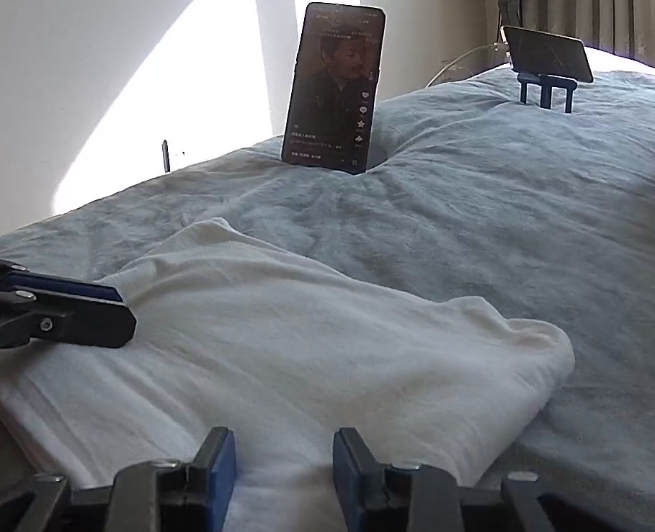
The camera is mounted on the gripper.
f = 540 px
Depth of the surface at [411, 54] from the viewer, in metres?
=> Roughly 1.956 m.
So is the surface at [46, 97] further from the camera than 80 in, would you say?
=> No.
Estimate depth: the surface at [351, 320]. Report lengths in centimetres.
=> Roughly 22.3 cm.
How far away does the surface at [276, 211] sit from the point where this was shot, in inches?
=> Roughly 14.7 in.
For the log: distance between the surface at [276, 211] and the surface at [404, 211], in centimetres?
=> Roughly 9.0 cm.
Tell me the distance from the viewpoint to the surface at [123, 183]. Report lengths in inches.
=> Roughly 43.4 in.
